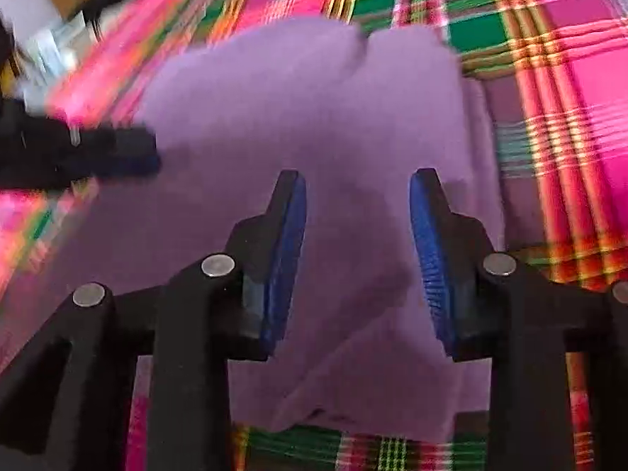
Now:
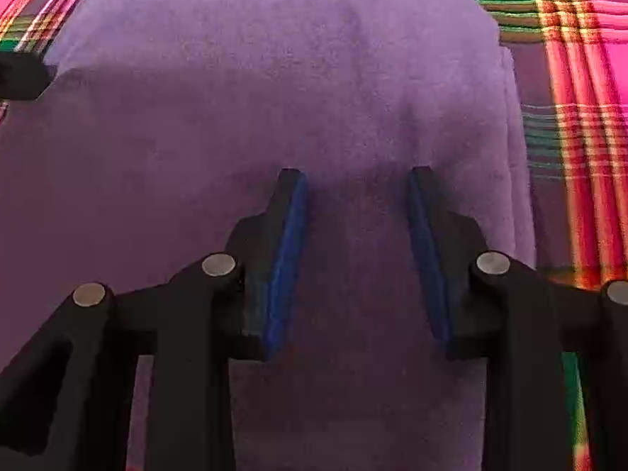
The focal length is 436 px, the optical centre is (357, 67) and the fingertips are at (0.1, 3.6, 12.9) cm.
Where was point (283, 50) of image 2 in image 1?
[296, 111]
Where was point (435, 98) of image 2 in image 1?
[416, 131]
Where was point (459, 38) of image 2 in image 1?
[434, 81]
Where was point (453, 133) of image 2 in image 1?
[431, 156]
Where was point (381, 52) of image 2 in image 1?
[372, 101]
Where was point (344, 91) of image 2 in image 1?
[342, 138]
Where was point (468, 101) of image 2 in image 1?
[442, 130]
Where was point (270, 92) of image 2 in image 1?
[291, 148]
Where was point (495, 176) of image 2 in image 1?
[466, 184]
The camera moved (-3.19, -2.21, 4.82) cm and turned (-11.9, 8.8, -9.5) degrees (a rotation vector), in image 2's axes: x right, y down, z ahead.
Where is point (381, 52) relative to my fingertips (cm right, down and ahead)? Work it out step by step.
In image 1: (372, 101)
Lens distortion: small
With the camera's turn undone = (372, 101) rotated by (11.9, -8.8, 9.5) degrees = (306, 7)
Parallax in x = 306 - 381 = -75 px
Pixels from centre = 306 - 357 = -51 px
Depth = (focal length * move right - pixels from centre * move ahead) / parallax = (436 * (-3.19) - (-51) * 4.82) / (-75) = (-1390.84 - (-245.82)) / (-75) = -1145.02 / (-75) = 15.3 cm
Right of the camera = (x - centre x) * depth / focal length = (381 - 357) * 15.3 / 436 = 0.8 cm
Down from the camera = (y - centre y) * depth / focal length = (52 - 67) * 15.3 / 436 = -0.5 cm
From the fingertips = (right, down, depth) - fingertips = (0.8, -0.5, 15.3) - (0.1, 3.6, 12.9) = (0.7, -4.1, 2.4) cm
Would the fingertips close on that exact spot? no
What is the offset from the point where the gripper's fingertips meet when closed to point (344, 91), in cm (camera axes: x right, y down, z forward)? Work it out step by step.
In image 1: (342, 138)
Lens distortion: small
With the camera's turn undone = (342, 138) rotated by (11.9, -8.8, 9.5) degrees = (271, 38)
Parallax in x = 271 - 344 = -73 px
Pixels from centre = 271 - 357 = -86 px
Depth = (focal length * move right - pixels from centre * move ahead) / parallax = (436 * (-3.19) - (-86) * 4.82) / (-73) = (-1390.84 - (-414.52)) / (-73) = -976.32 / (-73) = 13.4 cm
Right of the camera = (x - centre x) * depth / focal length = (344 - 357) * 13.4 / 436 = -0.4 cm
Down from the camera = (y - centre y) * depth / focal length = (91 - 67) * 13.4 / 436 = 0.7 cm
From the fingertips = (right, down, depth) - fingertips = (-0.4, 0.7, 13.4) - (0.1, 3.6, 12.9) = (-0.5, -2.9, 0.5) cm
Would the fingertips close on that exact spot? no
